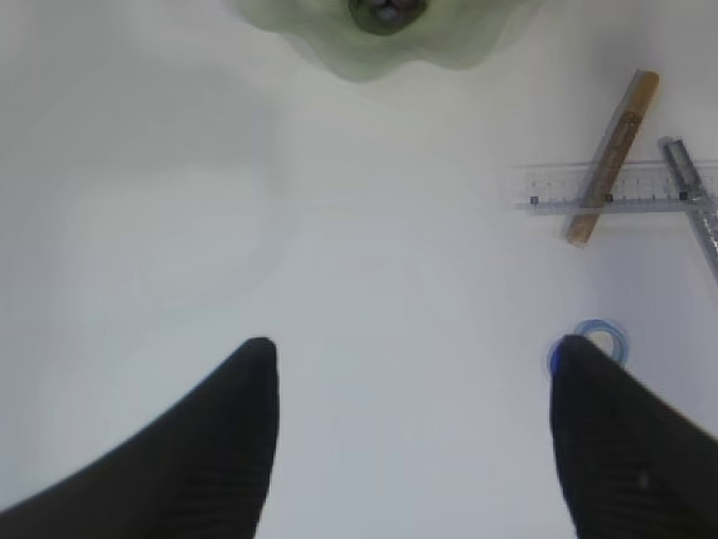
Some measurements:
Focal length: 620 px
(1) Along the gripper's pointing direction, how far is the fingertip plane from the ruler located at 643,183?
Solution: 0.31 meters
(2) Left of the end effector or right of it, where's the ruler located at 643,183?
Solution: right
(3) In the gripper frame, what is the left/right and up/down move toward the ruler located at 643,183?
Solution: right by 0.16 meters, then down by 0.06 meters
